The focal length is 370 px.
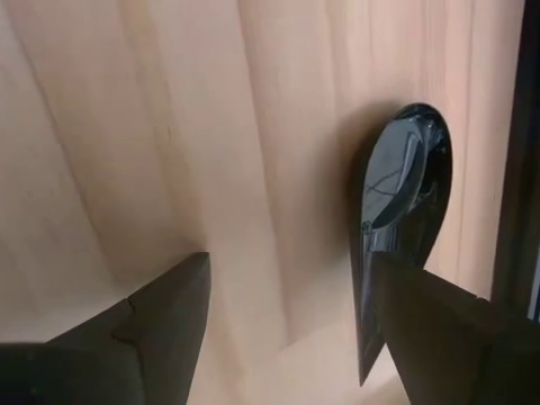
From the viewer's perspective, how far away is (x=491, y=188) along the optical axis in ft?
0.583

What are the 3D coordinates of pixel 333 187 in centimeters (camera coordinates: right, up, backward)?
(2.1, 0.5, -12.3)

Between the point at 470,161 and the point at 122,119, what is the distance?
0.145m

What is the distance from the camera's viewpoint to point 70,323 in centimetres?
9.0

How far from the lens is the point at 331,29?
10.6cm

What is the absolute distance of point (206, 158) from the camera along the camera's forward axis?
0.317 feet

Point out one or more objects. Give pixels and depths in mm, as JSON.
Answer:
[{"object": "teardrop plate", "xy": [402, 208], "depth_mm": 131}]

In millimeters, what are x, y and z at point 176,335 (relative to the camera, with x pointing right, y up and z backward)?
(-19, -27, -73)

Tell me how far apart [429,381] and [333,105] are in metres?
0.078

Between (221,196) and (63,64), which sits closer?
(63,64)

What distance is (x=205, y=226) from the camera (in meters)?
0.102

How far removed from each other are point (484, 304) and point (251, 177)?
0.064m

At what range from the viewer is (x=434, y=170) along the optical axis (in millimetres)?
136

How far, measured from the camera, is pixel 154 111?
87 mm

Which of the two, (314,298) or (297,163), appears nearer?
(297,163)

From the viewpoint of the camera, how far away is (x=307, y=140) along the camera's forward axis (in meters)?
0.112

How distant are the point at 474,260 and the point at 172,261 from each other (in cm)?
16.0

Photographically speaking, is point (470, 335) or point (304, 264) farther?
point (304, 264)
